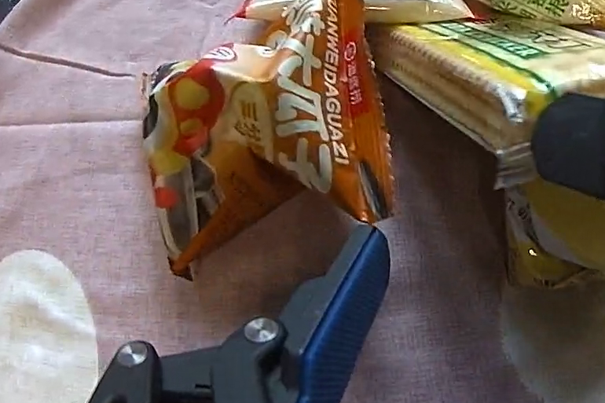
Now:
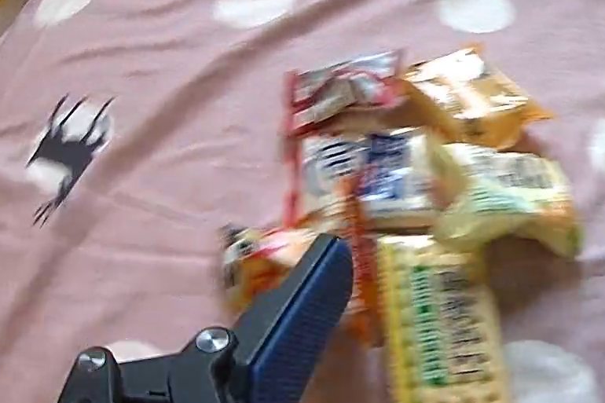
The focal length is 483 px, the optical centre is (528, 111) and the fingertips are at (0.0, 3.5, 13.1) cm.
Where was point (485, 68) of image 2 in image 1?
out of view
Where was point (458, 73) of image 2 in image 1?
out of view
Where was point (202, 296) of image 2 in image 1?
[122, 172]
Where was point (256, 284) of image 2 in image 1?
[188, 130]
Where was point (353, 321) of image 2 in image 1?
[339, 179]
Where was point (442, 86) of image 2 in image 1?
out of view
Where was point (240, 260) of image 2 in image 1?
[163, 89]
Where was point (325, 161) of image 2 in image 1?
out of view
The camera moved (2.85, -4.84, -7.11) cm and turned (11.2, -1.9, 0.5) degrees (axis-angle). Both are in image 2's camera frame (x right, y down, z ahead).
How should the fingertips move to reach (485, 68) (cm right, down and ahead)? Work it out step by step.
In image 1: out of view, so can't triangulate
Depth ≈ 33.8 cm
Right of the camera = (x − centre x) × depth / focal length = (485 − 528) × 33.8 / 483 = -3.0 cm
Down from the camera = (y − centre y) × depth / focal length = (68 − 111) × 33.8 / 483 = -3.0 cm
Offset = (right, down, depth) − fingertips = (-3.0, -3.0, 33.8) − (0.0, 3.5, 13.1) = (-3.0, -6.5, 20.7) cm
Between the fingers? no
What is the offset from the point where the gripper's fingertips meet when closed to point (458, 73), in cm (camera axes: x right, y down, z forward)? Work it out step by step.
In image 1: out of view, so can't triangulate
Depth ≈ 32.4 cm
Right of the camera = (x − centre x) × depth / focal length = (458 − 528) × 32.4 / 483 = -4.7 cm
Down from the camera = (y − centre y) × depth / focal length = (73 − 111) × 32.4 / 483 = -2.5 cm
Offset = (right, down, depth) − fingertips = (-4.7, -2.5, 32.4) − (0.0, 3.5, 13.1) = (-4.7, -6.0, 19.3) cm
Between the fingers? no
